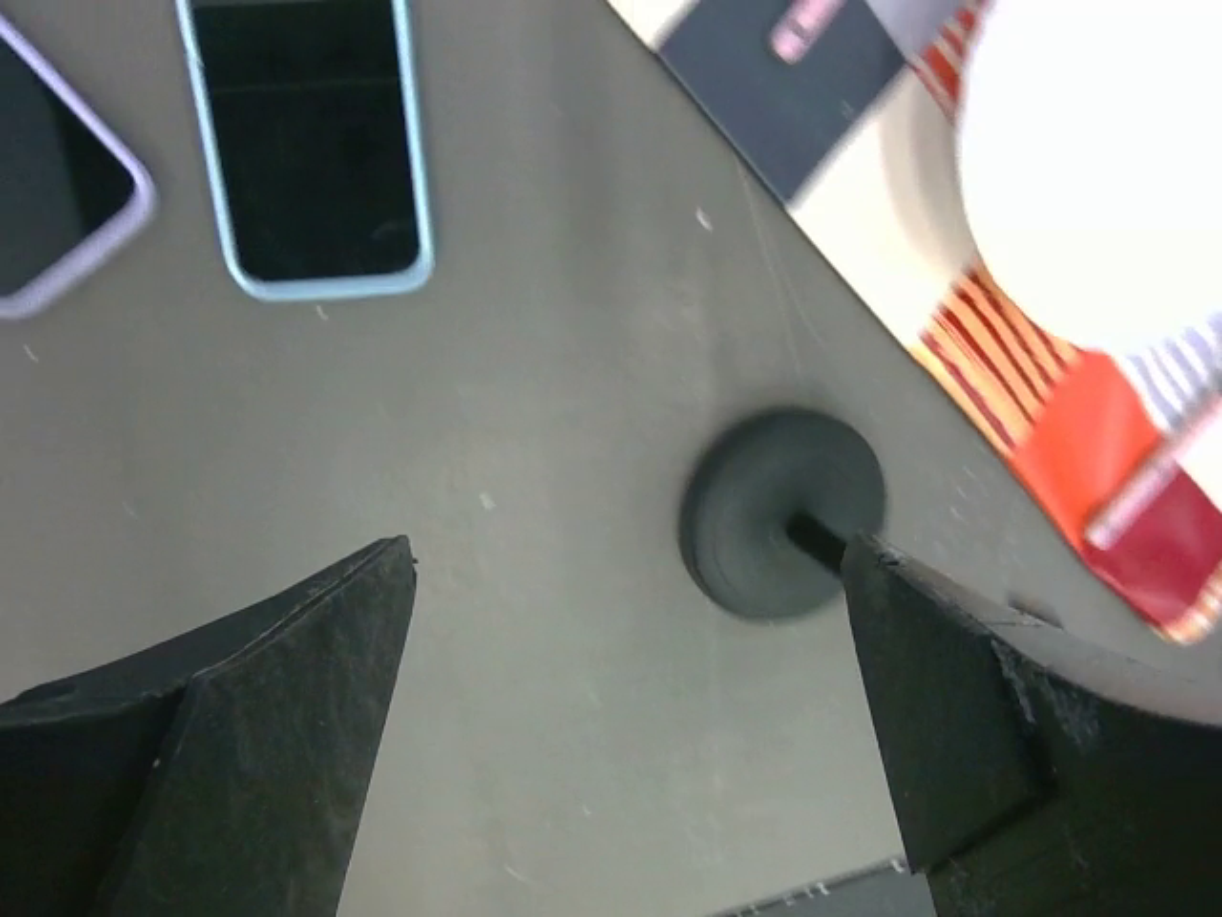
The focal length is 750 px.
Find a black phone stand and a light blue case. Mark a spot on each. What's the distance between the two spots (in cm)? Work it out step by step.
Black phone stand: pixel (779, 512), depth ≈ 36.5 cm
Light blue case: pixel (306, 144), depth ≈ 27.6 cm
Gap across the image ≈ 24.2 cm
Depth gap = 36.5 - 27.6 = 8.9 cm
Straight-line distance = sqrt(gap across the image^2 + depth gap^2) = sqrt(24.2^2 + 8.9^2) = 25.8 cm
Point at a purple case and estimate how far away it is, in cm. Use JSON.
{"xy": [58, 190], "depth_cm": 25.7}
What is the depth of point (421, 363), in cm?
31.7
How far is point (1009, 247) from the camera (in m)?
0.338
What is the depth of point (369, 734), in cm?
12.6
